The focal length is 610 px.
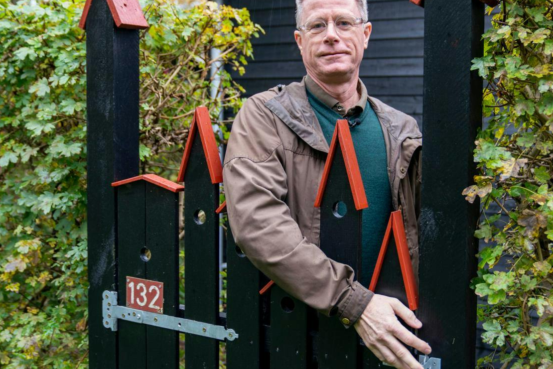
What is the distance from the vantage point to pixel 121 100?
2.26 m

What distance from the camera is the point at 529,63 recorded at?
1345mm

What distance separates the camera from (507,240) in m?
1.36

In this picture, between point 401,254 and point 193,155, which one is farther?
point 193,155

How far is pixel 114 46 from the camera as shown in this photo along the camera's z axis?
2231 mm

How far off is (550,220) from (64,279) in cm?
224

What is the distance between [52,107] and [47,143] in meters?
0.19

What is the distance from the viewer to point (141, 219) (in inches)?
84.5

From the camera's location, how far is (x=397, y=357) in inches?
58.9

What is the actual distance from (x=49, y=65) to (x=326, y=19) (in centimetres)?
160

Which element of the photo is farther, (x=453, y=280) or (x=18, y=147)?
(x=18, y=147)

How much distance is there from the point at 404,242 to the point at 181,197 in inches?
90.1

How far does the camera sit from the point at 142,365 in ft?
7.10

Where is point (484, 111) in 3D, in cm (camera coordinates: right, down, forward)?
(59, -21, 168)

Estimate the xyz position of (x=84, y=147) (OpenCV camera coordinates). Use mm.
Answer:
(-868, -171, 2818)

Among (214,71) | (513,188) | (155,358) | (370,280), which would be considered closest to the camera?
(513,188)

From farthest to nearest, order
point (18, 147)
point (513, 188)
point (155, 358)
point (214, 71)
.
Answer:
point (214, 71), point (18, 147), point (155, 358), point (513, 188)

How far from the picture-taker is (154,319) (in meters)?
2.10

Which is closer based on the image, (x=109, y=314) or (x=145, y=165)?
(x=109, y=314)

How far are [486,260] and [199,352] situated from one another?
1.03m

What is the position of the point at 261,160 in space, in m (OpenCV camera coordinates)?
(-0.04, -0.07, 1.68)

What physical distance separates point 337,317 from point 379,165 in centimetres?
53

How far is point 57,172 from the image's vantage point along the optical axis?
9.16 feet
